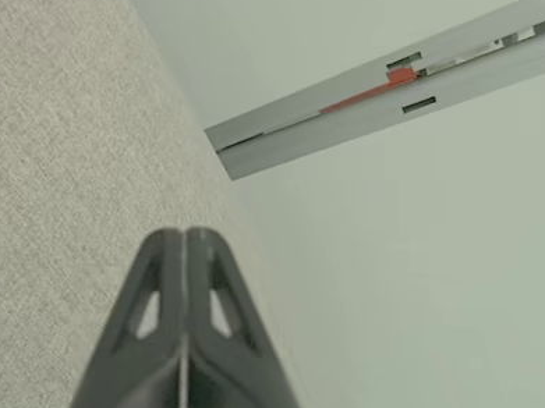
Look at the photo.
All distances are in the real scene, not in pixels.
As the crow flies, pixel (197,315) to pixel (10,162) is 0.18 metres.
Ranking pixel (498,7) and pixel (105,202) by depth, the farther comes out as pixel (498,7).
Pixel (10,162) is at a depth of 0.24 metres.
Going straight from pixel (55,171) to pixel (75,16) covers 0.10 metres.
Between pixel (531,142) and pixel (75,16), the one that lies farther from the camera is pixel (531,142).
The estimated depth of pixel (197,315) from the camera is 0.08 metres.
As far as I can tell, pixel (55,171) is 0.26 metres from the camera.
